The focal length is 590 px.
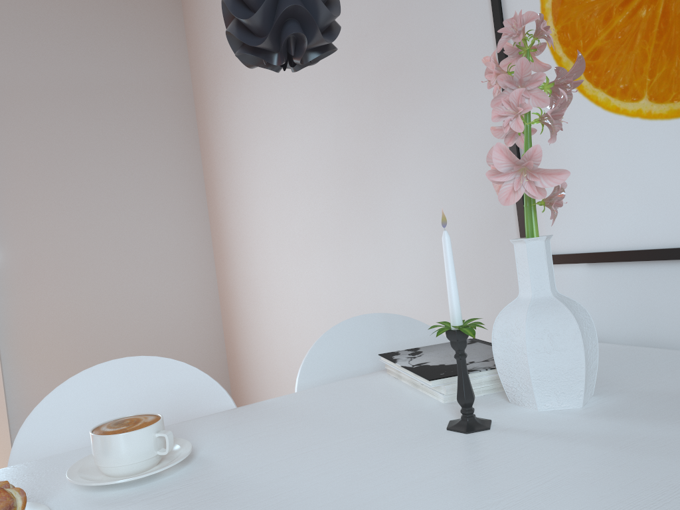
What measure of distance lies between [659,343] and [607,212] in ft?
0.88

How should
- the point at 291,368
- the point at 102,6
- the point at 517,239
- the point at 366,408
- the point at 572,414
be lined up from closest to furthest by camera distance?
1. the point at 572,414
2. the point at 517,239
3. the point at 366,408
4. the point at 291,368
5. the point at 102,6

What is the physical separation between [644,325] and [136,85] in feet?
9.28

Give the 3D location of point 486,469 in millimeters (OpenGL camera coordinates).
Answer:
(180, -243, -646)

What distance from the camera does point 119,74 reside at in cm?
316

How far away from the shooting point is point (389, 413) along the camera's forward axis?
0.90m

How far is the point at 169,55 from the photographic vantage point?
10.8 ft

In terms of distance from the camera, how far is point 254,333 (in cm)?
295

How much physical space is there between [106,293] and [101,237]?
0.96ft

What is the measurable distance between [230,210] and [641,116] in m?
2.23

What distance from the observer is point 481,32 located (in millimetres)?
1413

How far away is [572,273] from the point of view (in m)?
1.27

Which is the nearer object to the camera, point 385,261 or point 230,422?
point 230,422

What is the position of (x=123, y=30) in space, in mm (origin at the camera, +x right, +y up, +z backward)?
(-1074, 1181, -3184)

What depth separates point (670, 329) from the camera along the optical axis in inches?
43.0

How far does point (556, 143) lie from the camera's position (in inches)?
49.3

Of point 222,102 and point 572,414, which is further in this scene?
point 222,102

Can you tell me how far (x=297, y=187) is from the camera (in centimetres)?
235

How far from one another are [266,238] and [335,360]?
146 cm

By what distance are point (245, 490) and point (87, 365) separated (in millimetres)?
2604

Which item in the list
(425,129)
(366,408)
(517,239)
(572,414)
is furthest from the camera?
(425,129)

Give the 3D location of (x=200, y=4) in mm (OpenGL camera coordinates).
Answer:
(-641, 1276, -3085)

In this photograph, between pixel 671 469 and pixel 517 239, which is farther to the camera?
pixel 517 239
